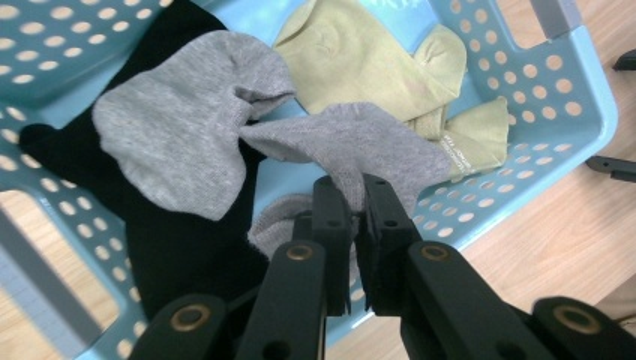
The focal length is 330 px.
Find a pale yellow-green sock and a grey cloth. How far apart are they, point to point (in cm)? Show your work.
Pale yellow-green sock: pixel (351, 65), depth ≈ 22.6 cm
Grey cloth: pixel (171, 116), depth ≈ 17.2 cm
Offset in the image plane ≈ 11.1 cm
Depth offset = 22.6 - 17.2 = 5.4 cm
Total distance = √(offset in the image plane² + depth offset²) = √(11.1² + 5.4²) = 12.3 cm
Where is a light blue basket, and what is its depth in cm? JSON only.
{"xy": [66, 38], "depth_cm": 17.0}
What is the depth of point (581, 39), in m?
0.174
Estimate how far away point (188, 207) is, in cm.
17.5
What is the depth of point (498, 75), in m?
0.224
